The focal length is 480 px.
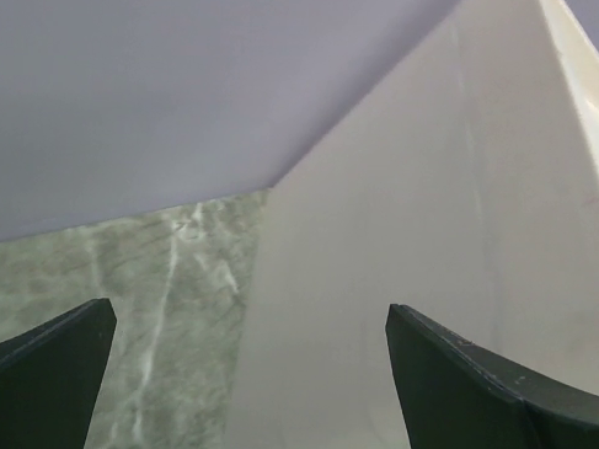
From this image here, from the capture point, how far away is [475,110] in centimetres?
25.9

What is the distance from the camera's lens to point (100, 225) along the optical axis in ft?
1.19

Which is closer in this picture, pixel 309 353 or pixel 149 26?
pixel 149 26

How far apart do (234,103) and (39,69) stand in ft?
0.44

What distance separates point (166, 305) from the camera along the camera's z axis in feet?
1.19

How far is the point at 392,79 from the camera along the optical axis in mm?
356

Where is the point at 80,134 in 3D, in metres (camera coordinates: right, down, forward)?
(-0.126, -0.052, 0.272)

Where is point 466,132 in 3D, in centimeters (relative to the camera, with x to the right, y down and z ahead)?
(8.6, -4.7, 25.7)

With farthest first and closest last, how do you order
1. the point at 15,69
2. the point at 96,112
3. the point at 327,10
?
1. the point at 327,10
2. the point at 96,112
3. the point at 15,69

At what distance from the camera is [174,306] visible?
1.196ft

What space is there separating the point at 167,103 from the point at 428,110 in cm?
15.6

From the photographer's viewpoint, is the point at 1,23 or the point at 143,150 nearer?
the point at 1,23

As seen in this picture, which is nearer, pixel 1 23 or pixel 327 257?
pixel 1 23

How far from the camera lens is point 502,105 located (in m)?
0.24

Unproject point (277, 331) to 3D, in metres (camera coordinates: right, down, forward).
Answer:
(-0.016, 0.077, 0.340)

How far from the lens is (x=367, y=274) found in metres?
0.28

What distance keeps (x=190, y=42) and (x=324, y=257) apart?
0.16 m

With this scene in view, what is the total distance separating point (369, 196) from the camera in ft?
1.03

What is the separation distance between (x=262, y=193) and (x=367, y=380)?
0.27 metres

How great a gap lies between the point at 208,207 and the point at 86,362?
31.3 centimetres

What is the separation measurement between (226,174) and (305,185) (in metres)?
0.07

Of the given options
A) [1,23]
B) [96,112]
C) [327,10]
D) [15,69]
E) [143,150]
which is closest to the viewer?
[1,23]

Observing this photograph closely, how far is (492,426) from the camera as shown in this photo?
81 millimetres
